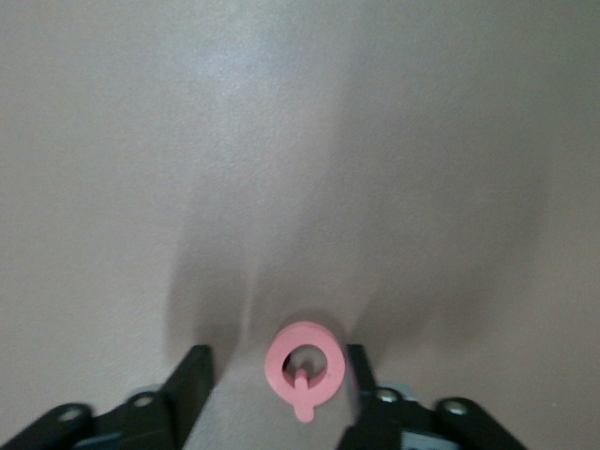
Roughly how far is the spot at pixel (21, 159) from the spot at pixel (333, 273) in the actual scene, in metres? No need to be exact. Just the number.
0.14
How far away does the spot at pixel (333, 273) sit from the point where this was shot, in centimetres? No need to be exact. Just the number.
15
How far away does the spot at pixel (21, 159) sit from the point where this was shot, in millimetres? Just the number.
153
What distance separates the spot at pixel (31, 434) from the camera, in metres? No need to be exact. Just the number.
0.10
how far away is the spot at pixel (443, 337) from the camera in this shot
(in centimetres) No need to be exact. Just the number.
15
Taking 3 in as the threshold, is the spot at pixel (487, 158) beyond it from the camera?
yes
